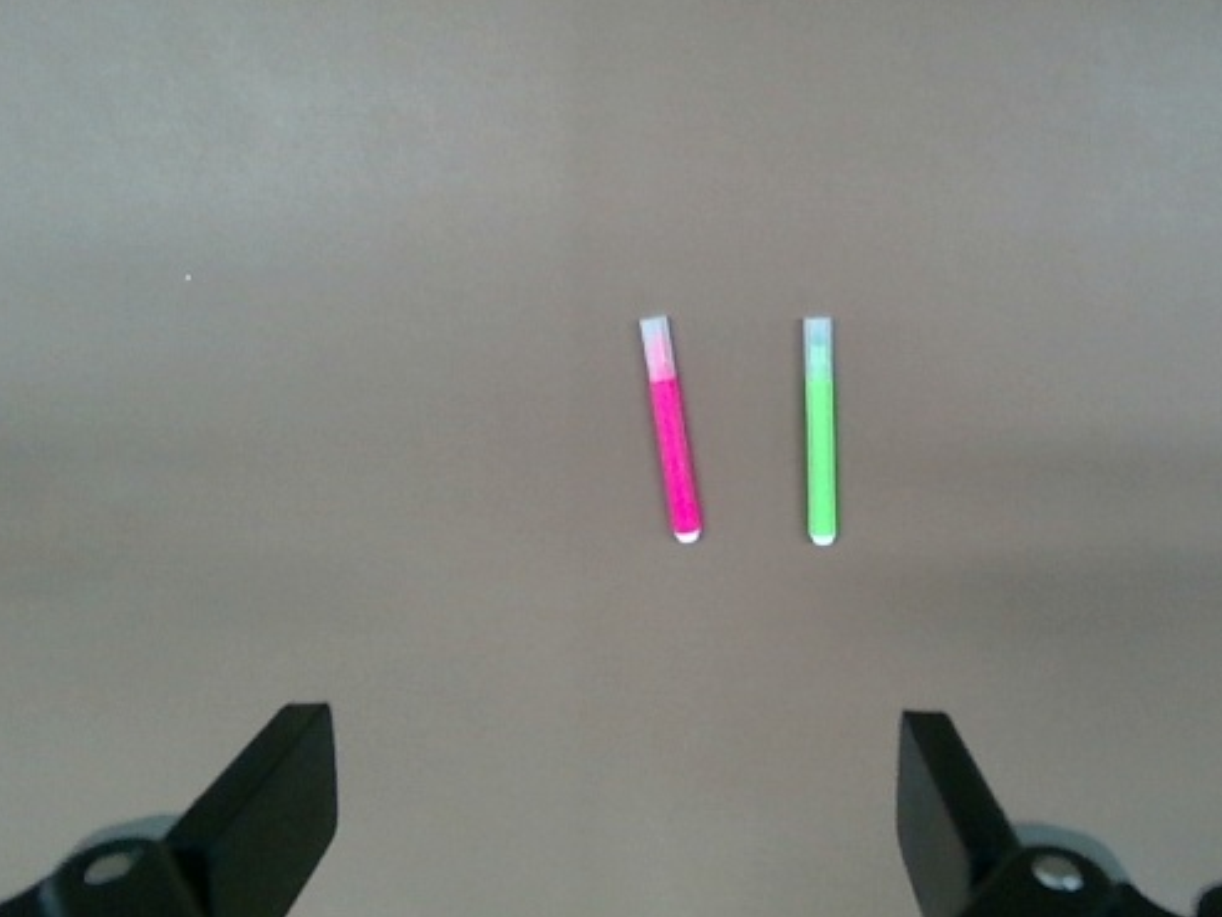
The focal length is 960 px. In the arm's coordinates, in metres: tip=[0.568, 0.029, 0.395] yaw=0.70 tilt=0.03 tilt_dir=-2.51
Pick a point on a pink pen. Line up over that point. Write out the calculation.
Pink pen: pixel (653, 330)
Where the gripper would land: (685, 410)
Gap right in the picture ≈ -0.018 m
Gap up in the picture ≈ 0.047 m
Picture right, in the arm's axes = (cos(yaw), sin(yaw)) = (cos(0.70), sin(0.70)) = (0.765, 0.644)
Picture up, in the arm's axes = (-sin(yaw), cos(yaw)) = (-0.644, 0.765)
Move = gap right × picture right + gap up × picture up = -0.018 × (0.765, 0.644) + 0.047 × (-0.644, 0.765) = (-0.044, 0.024) m
New position = tip + move = (0.568, 0.029) + (-0.044, 0.024) = (0.524, 0.053) m
Distance to move = √((-0.044)² + 0.024²) = 0.050 m
Lined up before moving (within 0.02 m)? 0.050 ≥ 0.02, so no
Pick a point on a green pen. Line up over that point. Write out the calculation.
Green pen: pixel (819, 325)
Where the gripper would land: (685, 410)
Gap right in the picture ≈ 0.077 m
Gap up in the picture ≈ 0.049 m
Picture right, in the arm's axes = (cos(yaw), sin(yaw)) = (cos(0.70), sin(0.70)) = (0.765, 0.644)
Picture up, in the arm's axes = (-sin(yaw), cos(yaw)) = (-0.644, 0.765)
Move = gap right × picture right + gap up × picture up = 0.077 × (0.765, 0.644) + 0.049 × (-0.644, 0.765) = (0.027, 0.087) m
New position = tip + move = (0.568, 0.029) + (0.027, 0.087) = (0.595, 0.116) m
Distance to move = √(0.027² + 0.087²) = 0.091 m
Lined up before moving (within 0.02 m)? 0.091 ≥ 0.02, so no
